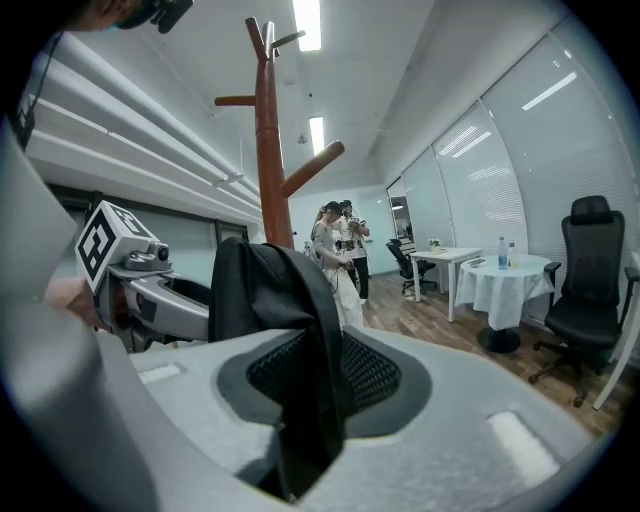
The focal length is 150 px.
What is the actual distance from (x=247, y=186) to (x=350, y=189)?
293.5 centimetres

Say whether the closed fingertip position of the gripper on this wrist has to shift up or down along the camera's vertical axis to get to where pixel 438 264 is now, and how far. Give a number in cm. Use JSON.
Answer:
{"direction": "down", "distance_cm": 15.5}

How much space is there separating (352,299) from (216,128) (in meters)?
3.009

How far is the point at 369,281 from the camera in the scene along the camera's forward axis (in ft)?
12.819

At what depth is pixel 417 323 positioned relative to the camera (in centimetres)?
160.3

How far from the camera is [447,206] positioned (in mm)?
1873

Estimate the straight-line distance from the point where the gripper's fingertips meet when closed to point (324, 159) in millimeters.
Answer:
174

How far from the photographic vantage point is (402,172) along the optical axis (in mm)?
2845

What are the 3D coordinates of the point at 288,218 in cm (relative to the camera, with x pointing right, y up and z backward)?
(-4.2, 4.1, -17.6)

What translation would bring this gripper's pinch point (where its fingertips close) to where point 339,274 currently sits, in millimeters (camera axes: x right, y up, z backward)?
(178, -178, -1463)

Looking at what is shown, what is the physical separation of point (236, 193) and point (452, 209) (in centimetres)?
312.8

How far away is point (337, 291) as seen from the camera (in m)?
1.563

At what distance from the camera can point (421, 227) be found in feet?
8.795

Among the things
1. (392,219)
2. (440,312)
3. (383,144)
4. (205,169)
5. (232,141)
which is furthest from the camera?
(392,219)

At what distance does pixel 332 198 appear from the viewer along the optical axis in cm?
401.9

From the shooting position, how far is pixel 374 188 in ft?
13.043

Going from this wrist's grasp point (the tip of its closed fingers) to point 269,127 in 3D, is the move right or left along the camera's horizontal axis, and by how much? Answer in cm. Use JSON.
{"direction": "left", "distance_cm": 6.5}

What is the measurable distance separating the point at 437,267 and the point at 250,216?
3629mm

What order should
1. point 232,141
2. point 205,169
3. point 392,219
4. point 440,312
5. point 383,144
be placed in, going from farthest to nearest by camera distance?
point 392,219 > point 383,144 > point 232,141 > point 440,312 > point 205,169

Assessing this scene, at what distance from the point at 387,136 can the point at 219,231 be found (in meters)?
4.059

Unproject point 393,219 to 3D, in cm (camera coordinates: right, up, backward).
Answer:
(194.7, 91.7, -391.7)

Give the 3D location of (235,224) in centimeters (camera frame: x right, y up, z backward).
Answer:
(-173.3, 55.5, -271.4)

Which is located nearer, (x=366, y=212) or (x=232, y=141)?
(x=232, y=141)

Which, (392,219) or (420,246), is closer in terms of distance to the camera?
(420,246)

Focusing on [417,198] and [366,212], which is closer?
[417,198]

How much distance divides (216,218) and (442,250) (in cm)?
333.1

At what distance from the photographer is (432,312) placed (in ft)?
5.626
